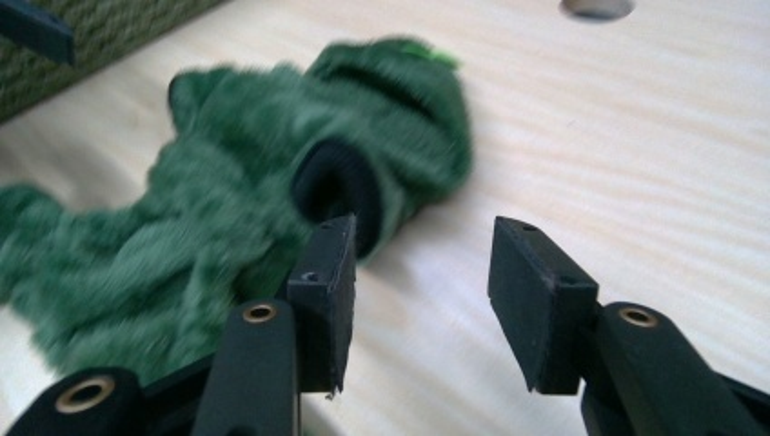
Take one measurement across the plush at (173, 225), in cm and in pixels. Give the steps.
Actual size ~ 23.4 cm
Edges: (23, 316), (450, 60)
Apparent size = sqrt((450 - 23)**2 + (316 - 60)**2) = 498 px
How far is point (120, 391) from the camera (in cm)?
5.6
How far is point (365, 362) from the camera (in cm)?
16.2
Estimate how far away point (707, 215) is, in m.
0.179
